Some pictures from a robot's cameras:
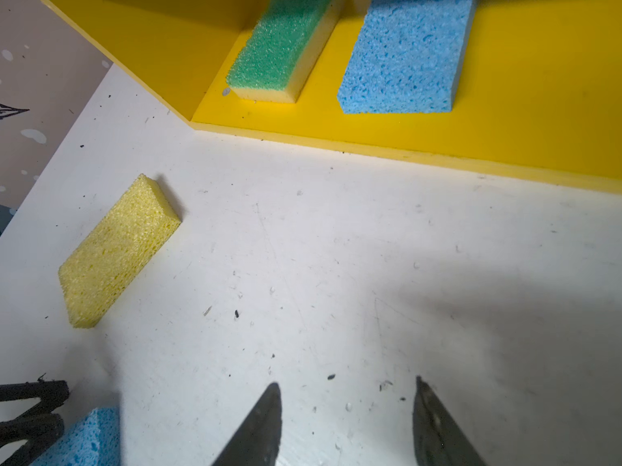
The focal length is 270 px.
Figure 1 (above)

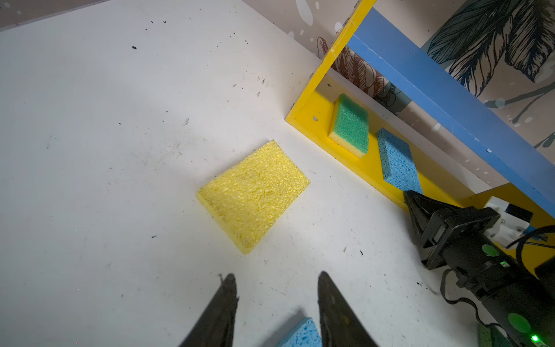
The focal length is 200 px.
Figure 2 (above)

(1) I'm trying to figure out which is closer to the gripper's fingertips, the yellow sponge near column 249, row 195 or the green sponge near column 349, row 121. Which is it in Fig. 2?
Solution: The yellow sponge
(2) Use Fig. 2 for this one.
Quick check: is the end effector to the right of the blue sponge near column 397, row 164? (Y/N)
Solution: N
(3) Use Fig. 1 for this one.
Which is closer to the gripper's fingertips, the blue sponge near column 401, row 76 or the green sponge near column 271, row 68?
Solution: The blue sponge
